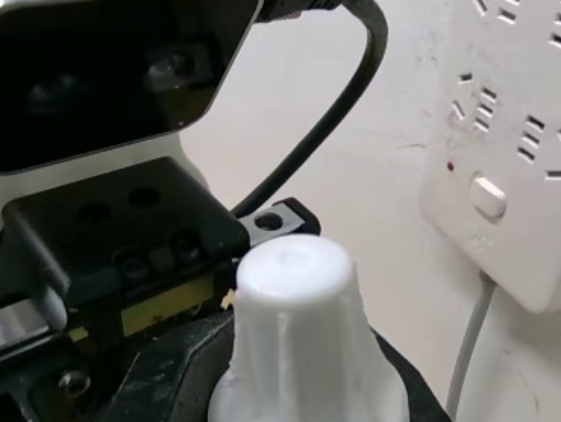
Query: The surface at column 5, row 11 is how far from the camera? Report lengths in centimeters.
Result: 8.1 cm
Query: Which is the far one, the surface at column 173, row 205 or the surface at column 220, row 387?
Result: the surface at column 173, row 205
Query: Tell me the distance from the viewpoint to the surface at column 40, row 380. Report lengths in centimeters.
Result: 11.4 cm
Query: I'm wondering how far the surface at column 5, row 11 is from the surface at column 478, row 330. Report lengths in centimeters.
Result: 26.8 cm
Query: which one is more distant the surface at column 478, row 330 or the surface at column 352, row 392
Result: the surface at column 478, row 330
